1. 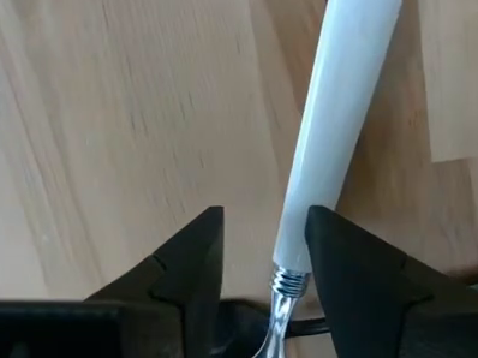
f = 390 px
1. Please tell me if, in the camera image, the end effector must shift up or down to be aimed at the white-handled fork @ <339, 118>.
Up.
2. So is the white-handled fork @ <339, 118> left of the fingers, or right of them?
Right.
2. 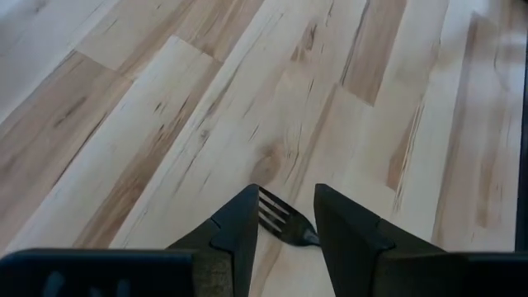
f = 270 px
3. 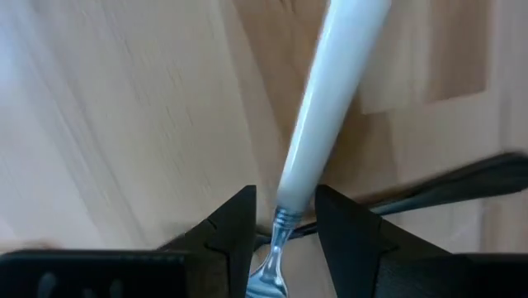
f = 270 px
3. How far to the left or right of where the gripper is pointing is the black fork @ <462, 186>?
6.7 centimeters to the right.
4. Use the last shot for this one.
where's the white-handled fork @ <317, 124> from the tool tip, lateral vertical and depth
0.8 centimeters to the right / 3.2 centimeters up / 0.4 centimeters back.
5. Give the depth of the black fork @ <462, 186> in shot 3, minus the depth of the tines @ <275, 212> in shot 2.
-8.4 centimeters.
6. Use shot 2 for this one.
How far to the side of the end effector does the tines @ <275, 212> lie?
0.4 centimeters to the left.
